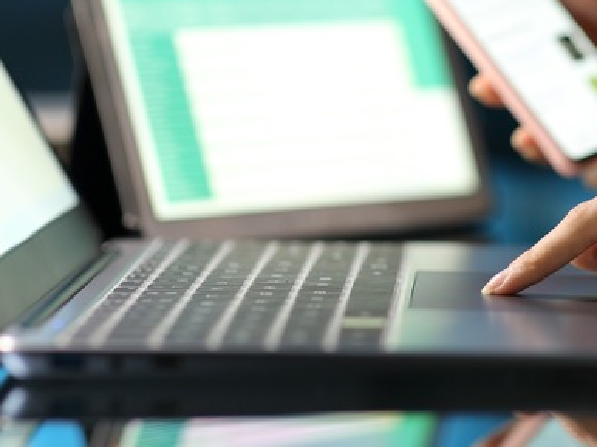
**Question:** the laptop keyboard vs the smartphone, which is further away
**Answer:** The smartphone

